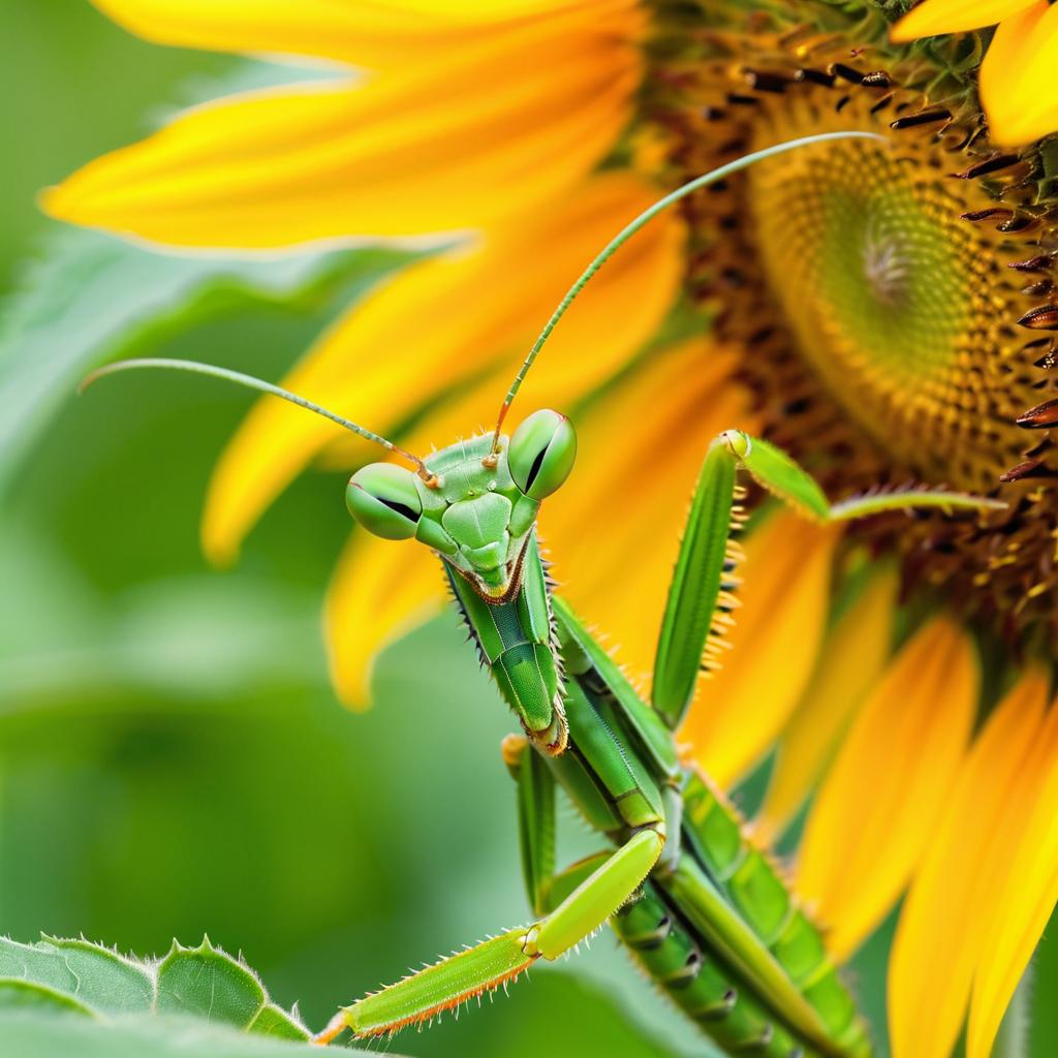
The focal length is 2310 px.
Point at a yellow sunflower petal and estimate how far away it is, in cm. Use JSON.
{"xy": [372, 148], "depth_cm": 12.5}
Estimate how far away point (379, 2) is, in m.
0.115
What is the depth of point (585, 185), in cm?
13.3
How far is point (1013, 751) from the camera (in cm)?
11.9
